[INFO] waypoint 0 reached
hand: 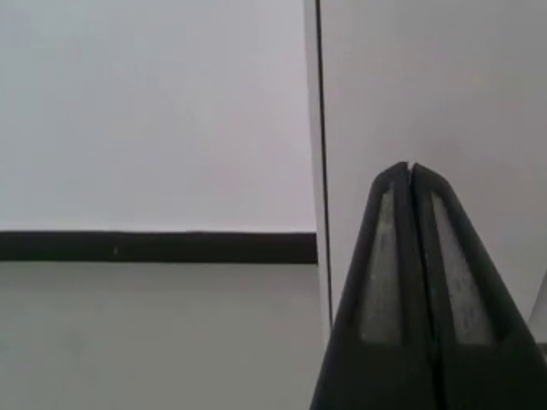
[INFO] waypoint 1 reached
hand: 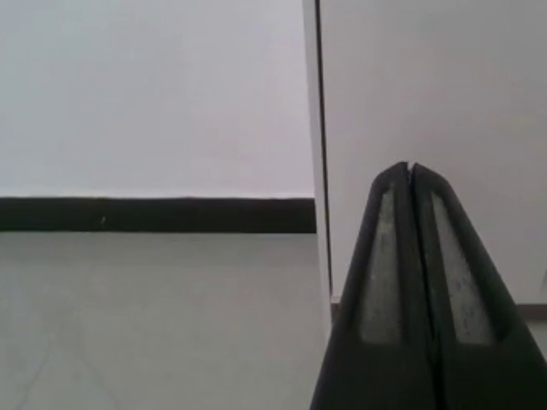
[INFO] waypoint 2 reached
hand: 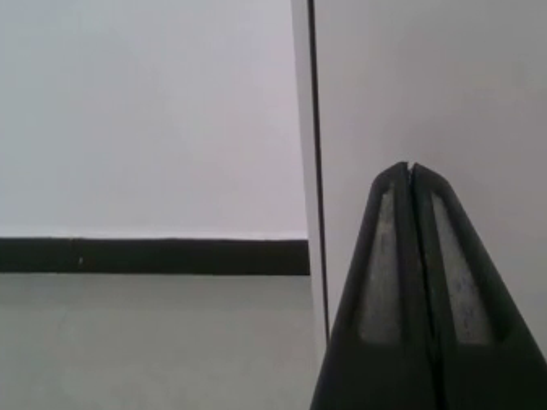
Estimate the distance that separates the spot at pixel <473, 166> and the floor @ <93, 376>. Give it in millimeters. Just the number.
610
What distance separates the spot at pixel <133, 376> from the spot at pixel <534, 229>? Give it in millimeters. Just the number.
570
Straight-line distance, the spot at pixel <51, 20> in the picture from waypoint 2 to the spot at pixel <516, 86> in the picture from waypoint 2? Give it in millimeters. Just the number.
532
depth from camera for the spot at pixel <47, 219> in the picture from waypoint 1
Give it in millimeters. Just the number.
971
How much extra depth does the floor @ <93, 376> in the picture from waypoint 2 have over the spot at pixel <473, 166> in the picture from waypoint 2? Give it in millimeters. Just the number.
405
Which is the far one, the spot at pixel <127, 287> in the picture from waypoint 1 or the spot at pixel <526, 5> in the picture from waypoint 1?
spot at pixel <127, 287> in the picture from waypoint 1
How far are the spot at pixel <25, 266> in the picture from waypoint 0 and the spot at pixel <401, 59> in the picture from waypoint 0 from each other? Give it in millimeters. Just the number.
863
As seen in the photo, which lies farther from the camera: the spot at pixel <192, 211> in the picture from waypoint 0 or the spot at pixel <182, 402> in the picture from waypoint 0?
spot at pixel <192, 211> in the picture from waypoint 0
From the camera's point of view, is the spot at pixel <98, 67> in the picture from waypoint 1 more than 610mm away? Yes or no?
Yes.
